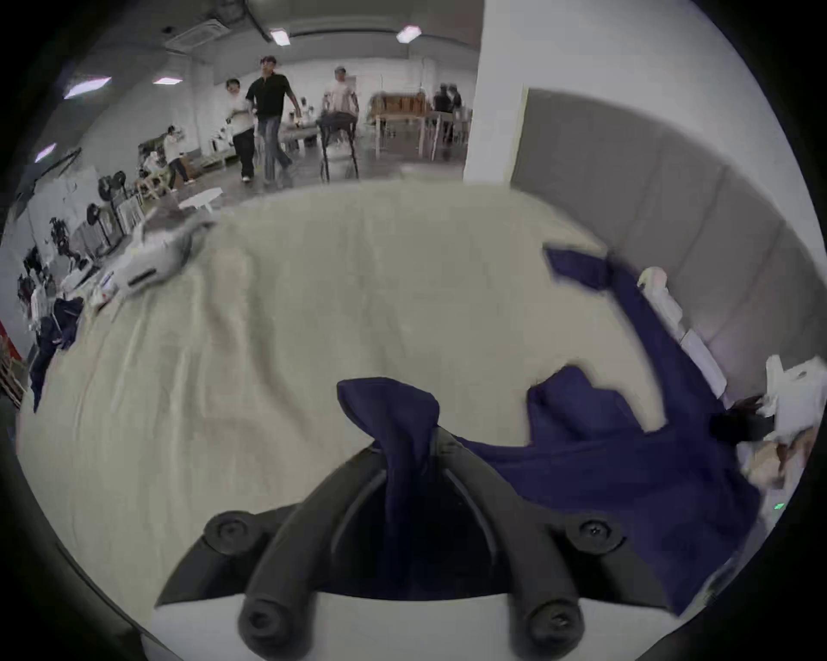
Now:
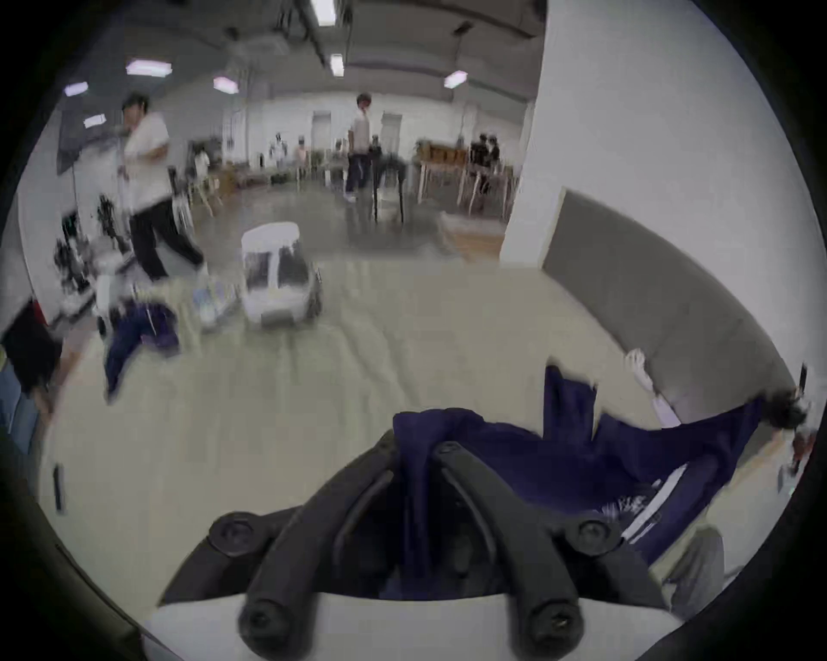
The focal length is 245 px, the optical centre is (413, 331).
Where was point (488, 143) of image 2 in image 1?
[449, 92]
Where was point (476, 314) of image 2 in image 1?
[405, 225]
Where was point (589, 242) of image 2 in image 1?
[563, 139]
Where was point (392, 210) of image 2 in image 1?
[345, 163]
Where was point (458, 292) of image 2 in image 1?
[384, 206]
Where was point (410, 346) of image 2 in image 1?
[289, 276]
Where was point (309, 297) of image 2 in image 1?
[182, 244]
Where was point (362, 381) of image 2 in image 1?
[209, 337]
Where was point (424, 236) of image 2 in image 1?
hidden
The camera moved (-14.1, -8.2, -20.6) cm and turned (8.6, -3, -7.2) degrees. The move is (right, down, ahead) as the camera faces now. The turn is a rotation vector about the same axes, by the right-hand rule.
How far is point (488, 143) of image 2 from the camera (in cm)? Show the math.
In image 1: (449, 92)
Lens distortion: too large to triangulate
Depth by eye ≈ 449.6 cm
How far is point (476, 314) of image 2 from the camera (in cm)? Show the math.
In image 1: (405, 225)
Lens distortion: small
Without the rotation = (405, 225) rotated by (-8.6, 3, 7.2) degrees = (428, 267)
Parallax in x = 428 - 476 = -48 px
Pixels from centre = 428 - 413 = 15 px
Depth = (focal length × move right - pixels from centre × move ahead) / parallax = (245 × (-14.1) - 15 × (-20.6)) / (-48) = (-3454.5 - (-309)) / (-48) = -3145.5 / (-48) = 65.5 cm
